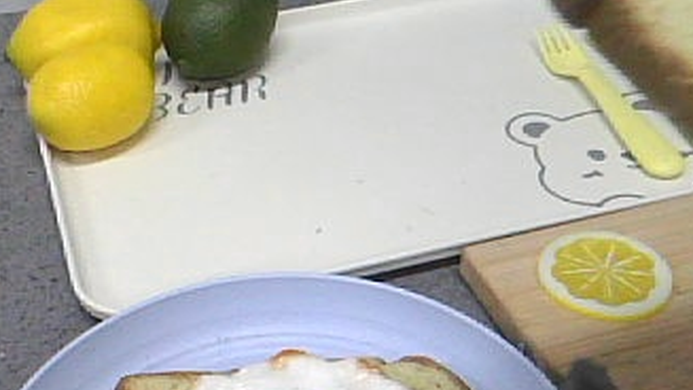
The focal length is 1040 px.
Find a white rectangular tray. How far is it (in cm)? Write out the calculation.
Pixel: (403, 132)
Edge pixels: (53, 201), (577, 89)
Size in pixels = √((577 - 53)² + (201 - 89)²) = 536 px
Physical size ≈ 31.3 cm
Depth = focal length · physical size / size in pixels = 1040 · 31.3 / 536 = 60.7 cm
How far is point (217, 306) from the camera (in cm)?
45.1
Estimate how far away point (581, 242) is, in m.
0.480
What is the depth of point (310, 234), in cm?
52.3
